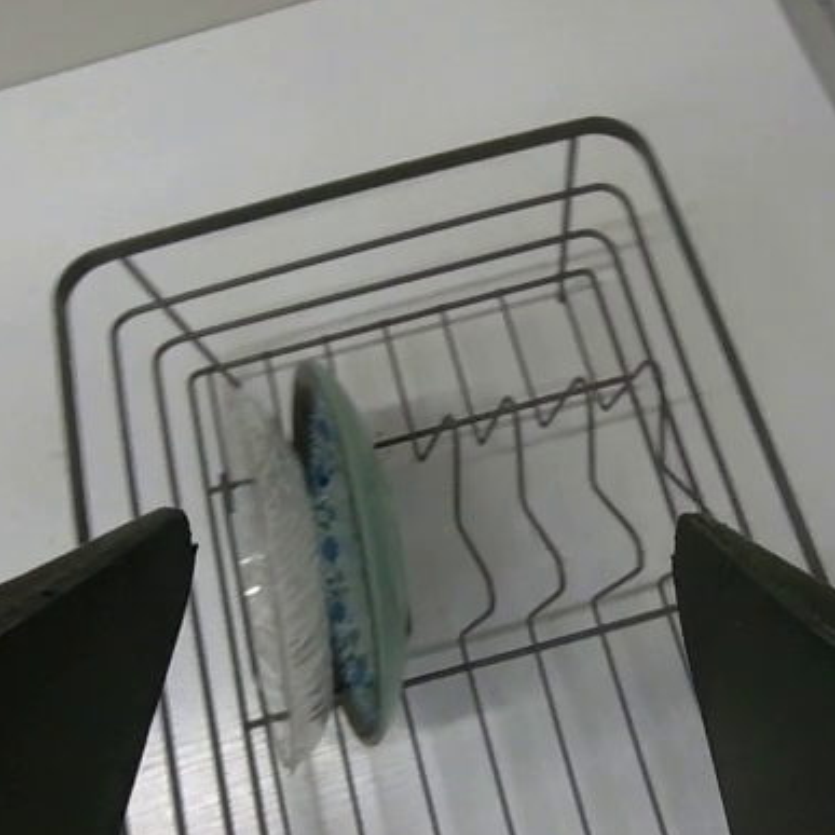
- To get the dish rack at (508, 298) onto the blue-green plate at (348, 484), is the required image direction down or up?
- Down
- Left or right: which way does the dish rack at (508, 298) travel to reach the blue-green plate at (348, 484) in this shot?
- Left
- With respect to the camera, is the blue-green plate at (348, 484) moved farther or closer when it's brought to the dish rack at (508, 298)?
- Farther
